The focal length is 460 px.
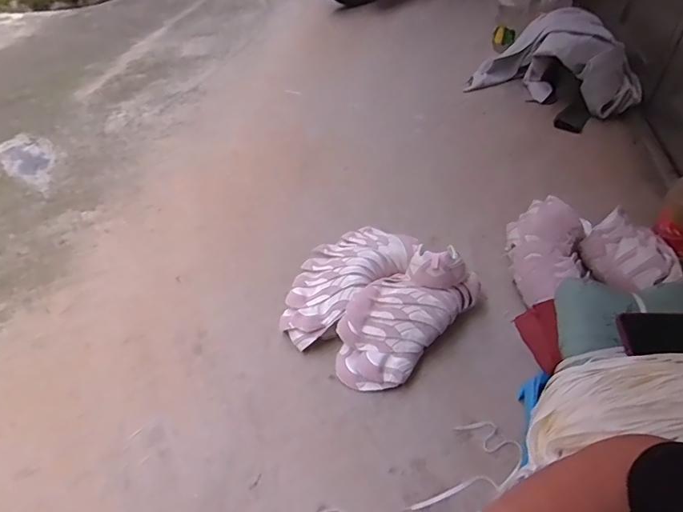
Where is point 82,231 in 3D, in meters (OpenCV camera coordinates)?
(-0.816, -0.078, 1.549)

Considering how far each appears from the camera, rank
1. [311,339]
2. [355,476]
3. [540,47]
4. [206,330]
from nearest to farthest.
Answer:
[355,476] → [311,339] → [206,330] → [540,47]

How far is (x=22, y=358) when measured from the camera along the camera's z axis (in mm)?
1182

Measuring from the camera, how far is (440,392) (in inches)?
39.69

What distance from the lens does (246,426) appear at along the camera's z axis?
99.3cm

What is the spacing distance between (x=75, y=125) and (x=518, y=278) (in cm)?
199.3

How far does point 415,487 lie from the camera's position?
0.864 meters

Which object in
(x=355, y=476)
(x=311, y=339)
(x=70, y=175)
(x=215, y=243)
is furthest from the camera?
(x=70, y=175)

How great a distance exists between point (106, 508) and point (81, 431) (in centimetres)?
18.9

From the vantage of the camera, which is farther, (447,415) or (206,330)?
(206,330)

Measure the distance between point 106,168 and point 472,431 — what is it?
1.624 meters

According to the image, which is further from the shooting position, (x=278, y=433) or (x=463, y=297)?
(x=463, y=297)

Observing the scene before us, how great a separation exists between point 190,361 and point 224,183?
760 mm

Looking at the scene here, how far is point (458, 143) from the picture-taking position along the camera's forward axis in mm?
1781

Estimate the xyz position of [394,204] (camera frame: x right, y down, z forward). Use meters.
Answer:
(0.190, -0.184, 1.624)

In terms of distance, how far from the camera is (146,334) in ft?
3.968

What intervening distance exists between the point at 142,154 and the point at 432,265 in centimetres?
138.5

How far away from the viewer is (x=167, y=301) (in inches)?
50.56

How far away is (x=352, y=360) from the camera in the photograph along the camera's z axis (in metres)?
1.036

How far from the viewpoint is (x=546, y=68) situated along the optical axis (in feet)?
6.873

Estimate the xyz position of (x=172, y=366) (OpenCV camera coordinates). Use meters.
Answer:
(-0.396, 0.261, 1.134)

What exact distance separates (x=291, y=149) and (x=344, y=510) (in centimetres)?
131.5

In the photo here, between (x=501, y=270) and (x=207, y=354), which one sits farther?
(x=501, y=270)
